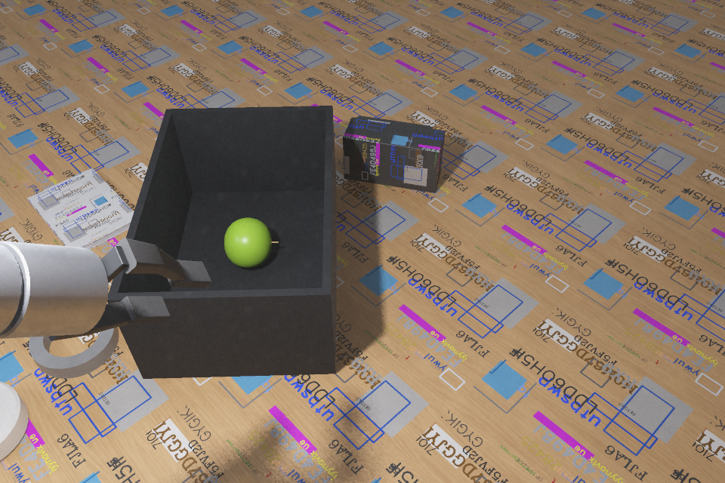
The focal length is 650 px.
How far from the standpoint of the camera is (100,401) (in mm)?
855

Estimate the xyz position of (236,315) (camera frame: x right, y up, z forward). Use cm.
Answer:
(-15.2, -8.9, 78.3)

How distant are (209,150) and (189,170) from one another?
0.059 meters

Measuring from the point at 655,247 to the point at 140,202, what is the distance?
0.784 meters

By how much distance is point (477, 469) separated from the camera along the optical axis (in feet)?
2.586

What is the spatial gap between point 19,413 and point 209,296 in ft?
0.966

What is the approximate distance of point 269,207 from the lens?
110.5 cm

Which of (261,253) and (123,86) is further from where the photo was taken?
(123,86)

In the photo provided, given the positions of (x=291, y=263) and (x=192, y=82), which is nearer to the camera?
(x=291, y=263)

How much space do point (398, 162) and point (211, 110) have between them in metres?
0.317

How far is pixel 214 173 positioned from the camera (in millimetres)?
1101

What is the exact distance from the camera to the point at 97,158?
1.204 metres

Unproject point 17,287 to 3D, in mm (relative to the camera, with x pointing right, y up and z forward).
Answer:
(-205, -27, 388)

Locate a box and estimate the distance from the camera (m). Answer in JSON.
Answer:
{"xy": [393, 154], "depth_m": 1.092}

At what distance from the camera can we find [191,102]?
132.6cm

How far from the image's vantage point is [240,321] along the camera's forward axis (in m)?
0.792

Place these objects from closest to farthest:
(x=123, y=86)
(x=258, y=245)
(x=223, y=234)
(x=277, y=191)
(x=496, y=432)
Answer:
(x=496, y=432) < (x=258, y=245) < (x=223, y=234) < (x=277, y=191) < (x=123, y=86)

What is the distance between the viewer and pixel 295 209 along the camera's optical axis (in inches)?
43.35
